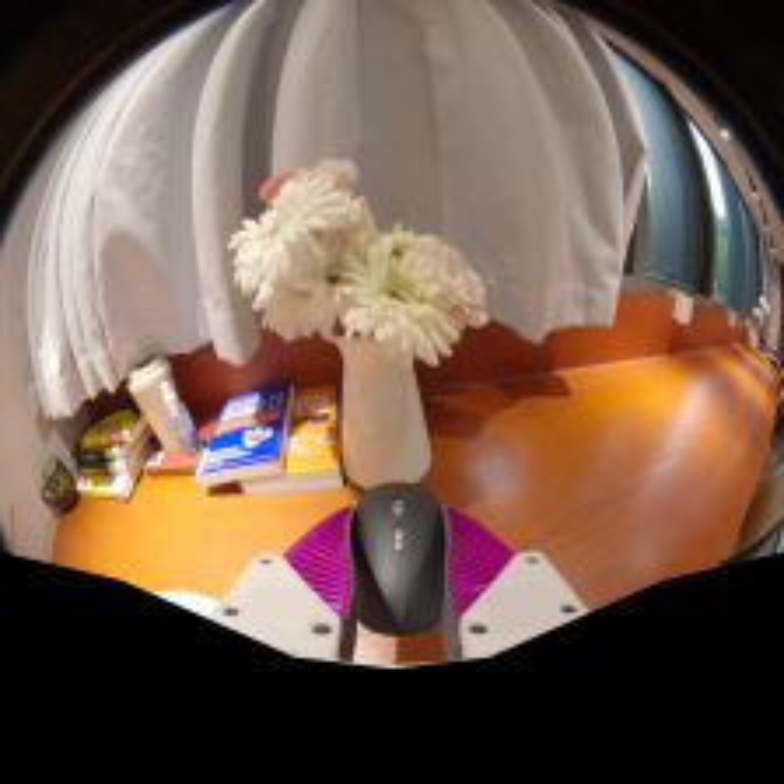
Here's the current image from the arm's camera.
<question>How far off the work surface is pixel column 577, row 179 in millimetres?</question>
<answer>427 mm</answer>
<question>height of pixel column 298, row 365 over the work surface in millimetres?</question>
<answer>87 mm</answer>
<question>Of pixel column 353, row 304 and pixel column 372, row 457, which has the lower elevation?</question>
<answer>Pixel column 372, row 457</answer>
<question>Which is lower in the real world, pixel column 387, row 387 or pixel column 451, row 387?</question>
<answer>Pixel column 451, row 387</answer>
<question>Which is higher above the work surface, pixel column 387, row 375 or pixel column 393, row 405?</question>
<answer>Pixel column 387, row 375</answer>
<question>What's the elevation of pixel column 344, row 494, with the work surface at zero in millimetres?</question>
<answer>0 mm</answer>
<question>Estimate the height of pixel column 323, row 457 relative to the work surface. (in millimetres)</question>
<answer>38 mm</answer>
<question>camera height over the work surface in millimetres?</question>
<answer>329 mm</answer>
